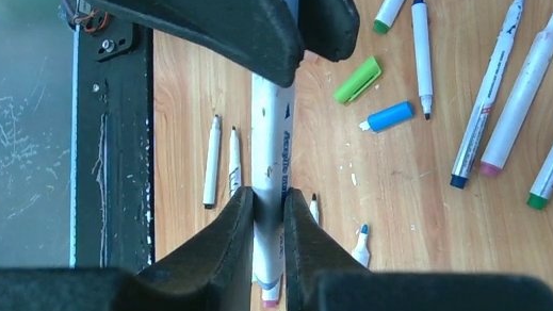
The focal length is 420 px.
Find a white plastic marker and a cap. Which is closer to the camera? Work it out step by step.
White plastic marker: at (546, 42), depth ≈ 24.7 cm
Cap: at (369, 70), depth ≈ 30.2 cm
Compare the depths: 24.7 < 30.2
Closer to the camera: white plastic marker
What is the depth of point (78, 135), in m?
0.484
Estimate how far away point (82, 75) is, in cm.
49.5
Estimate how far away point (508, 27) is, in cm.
25.9
